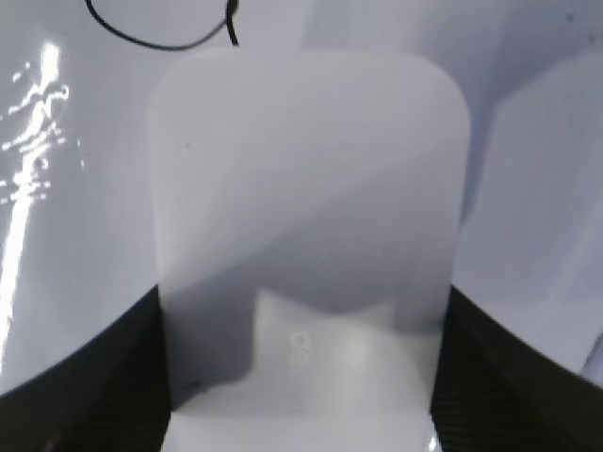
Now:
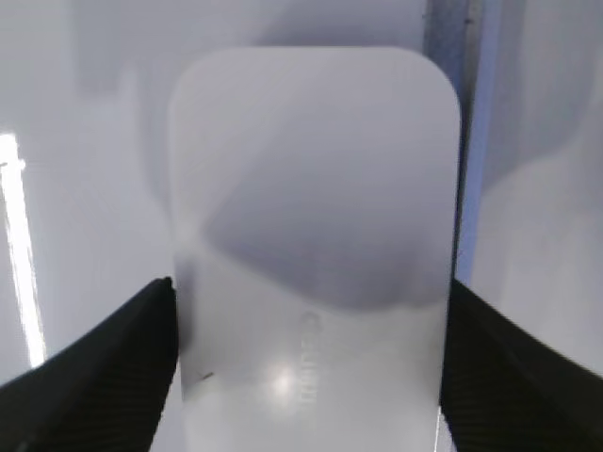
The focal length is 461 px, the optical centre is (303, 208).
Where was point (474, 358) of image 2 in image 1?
on the gripper
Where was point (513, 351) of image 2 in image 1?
on the gripper
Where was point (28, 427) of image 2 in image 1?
on the gripper
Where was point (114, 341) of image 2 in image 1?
on the gripper
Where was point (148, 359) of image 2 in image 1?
on the gripper
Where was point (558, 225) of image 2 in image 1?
out of view
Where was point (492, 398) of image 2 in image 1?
on the gripper
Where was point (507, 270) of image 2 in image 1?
out of view
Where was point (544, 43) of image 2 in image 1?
out of view
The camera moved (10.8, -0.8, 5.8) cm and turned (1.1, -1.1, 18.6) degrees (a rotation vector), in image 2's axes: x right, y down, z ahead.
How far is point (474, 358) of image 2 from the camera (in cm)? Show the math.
Same point in image 1: it moves with the camera, so can't triangulate
Depth by eye ≈ 9.1 cm
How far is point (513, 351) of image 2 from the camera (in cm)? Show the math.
Same point in image 1: it moves with the camera, so can't triangulate
Depth by eye ≈ 8.2 cm
